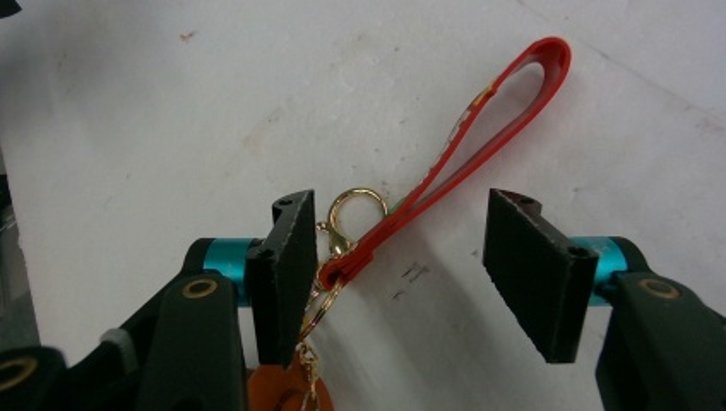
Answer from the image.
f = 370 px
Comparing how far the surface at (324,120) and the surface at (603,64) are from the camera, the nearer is the surface at (603,64).
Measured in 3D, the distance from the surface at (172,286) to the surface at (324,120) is 10.6cm.
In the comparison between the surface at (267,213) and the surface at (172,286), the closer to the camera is the surface at (172,286).
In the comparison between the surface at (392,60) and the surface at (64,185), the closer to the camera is the surface at (392,60).
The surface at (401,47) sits 15.7cm from the camera.
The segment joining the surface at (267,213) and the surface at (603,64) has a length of 13.5cm.
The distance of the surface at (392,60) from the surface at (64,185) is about 19.3cm.
